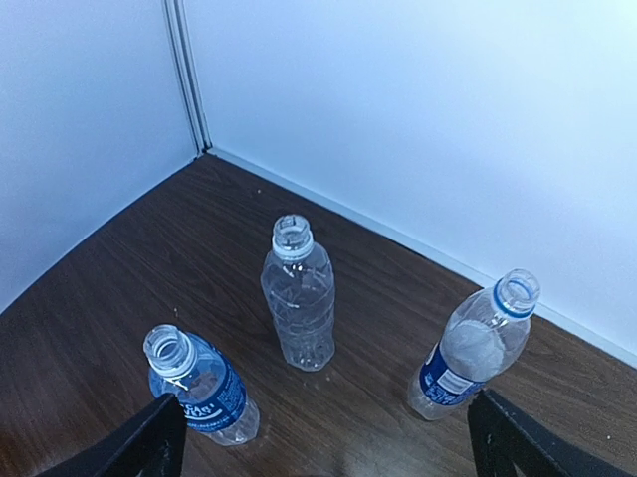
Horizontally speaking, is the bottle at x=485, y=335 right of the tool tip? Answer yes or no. yes
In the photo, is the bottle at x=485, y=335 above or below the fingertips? above
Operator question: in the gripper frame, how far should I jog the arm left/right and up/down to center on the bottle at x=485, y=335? right by 10.8cm, down by 5.7cm
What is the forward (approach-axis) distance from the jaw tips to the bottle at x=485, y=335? 9.9cm
